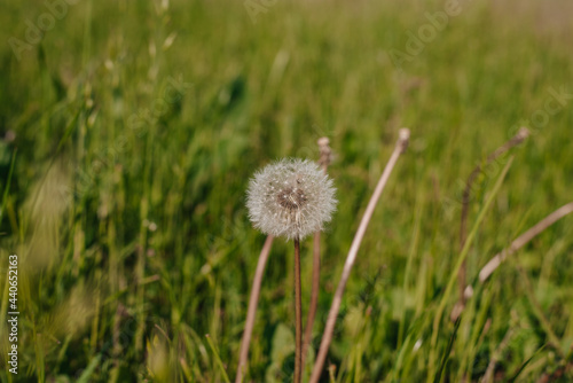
Input: What's the spatial distance between the fluffy seed puff at (291, 198) and the thin stalk at (315, 263)? No need to be exact.
Output: Best guess: 5 centimetres.
Input: Please determine how far apart the spot at pixel (291, 209) and the spot at pixel (125, 312) are. No need to be exact.
Output: 18 centimetres or so.
Input: I'd like the distance from the camera to the fluffy seed puff at (291, 198). No need to be exact.
Output: Roughly 31 centimetres.
Input: What is the direct line distance between the spot at pixel (95, 287) and the spot at pixel (299, 194)? No need to be exact.
Output: Just about 20 centimetres.
